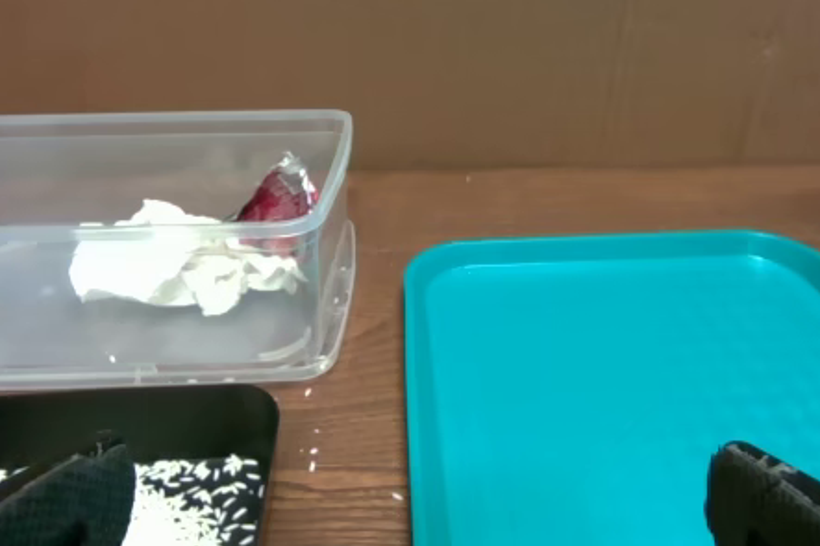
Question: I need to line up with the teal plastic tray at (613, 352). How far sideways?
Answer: Around 4.6 inches to the right.

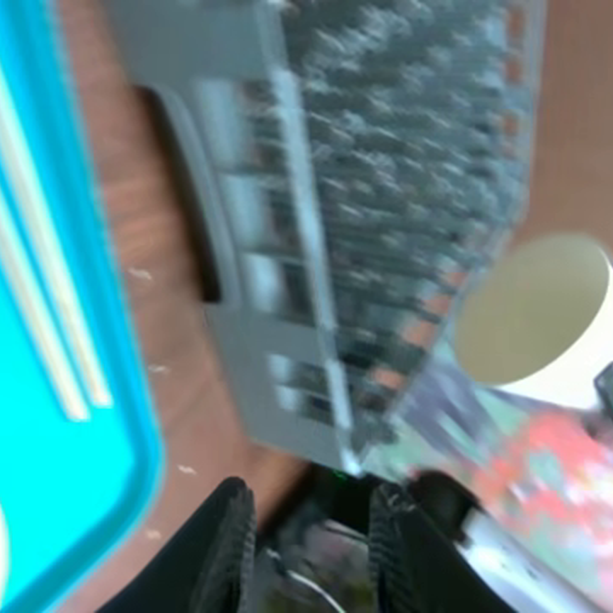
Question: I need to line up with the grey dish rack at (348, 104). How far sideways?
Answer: Around 1.1 inches to the right.

